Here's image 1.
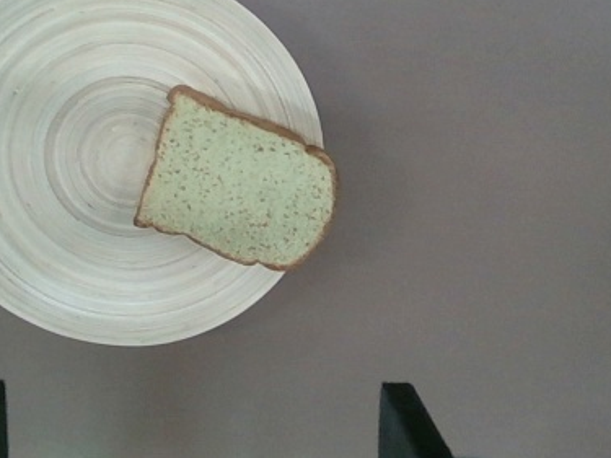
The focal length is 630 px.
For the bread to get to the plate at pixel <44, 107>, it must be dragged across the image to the left.
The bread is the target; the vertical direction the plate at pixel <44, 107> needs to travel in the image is down.
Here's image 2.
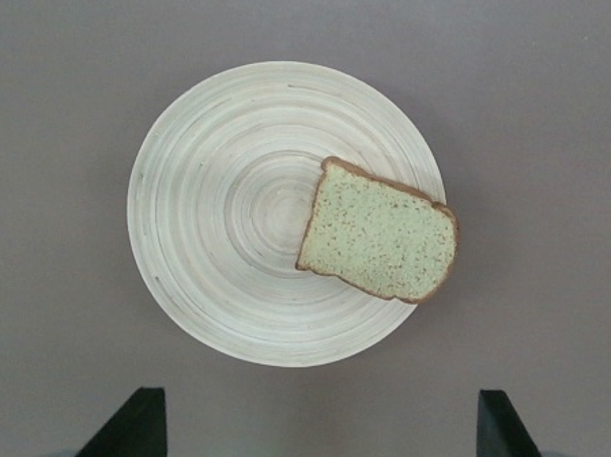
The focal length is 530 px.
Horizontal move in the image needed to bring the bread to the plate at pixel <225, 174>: left.
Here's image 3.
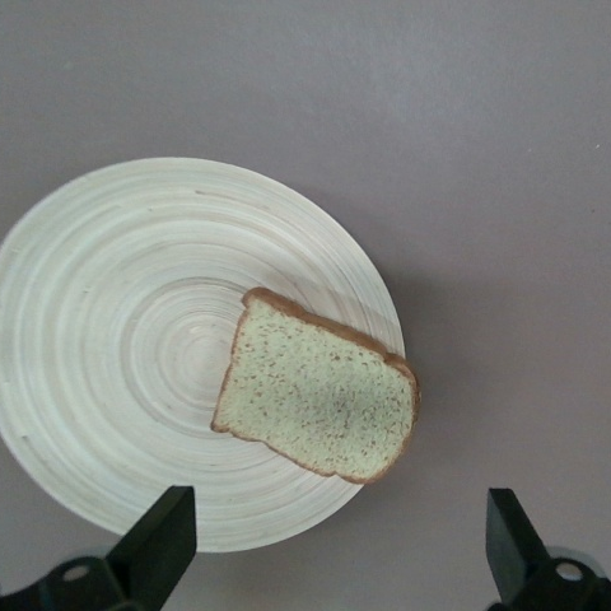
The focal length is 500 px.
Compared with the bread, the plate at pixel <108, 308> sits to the left in the photo.
